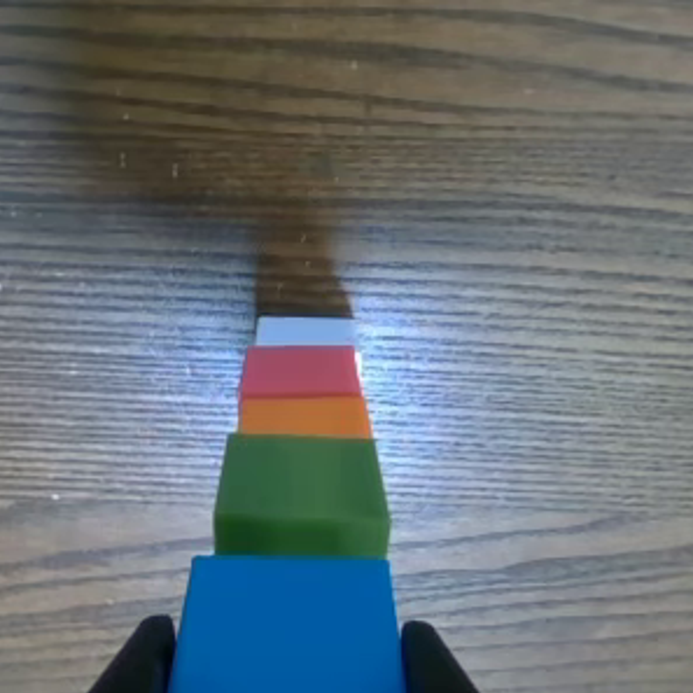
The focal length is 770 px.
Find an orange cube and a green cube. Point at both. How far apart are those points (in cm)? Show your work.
Orange cube: at (271, 416), depth: about 14.5 cm
Green cube: at (302, 505), depth: about 11.9 cm
Gap across the image: about 1.5 cm
Depth gap = 14.5 - 11.9 = 2.6 cm
Distance = sqrt(gap across the image^2 + depth gap^2) = sqrt(1.5^2 + 2.6^2) = 3.0 cm
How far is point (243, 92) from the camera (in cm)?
18.0
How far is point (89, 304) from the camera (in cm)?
20.3
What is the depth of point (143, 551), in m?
0.24
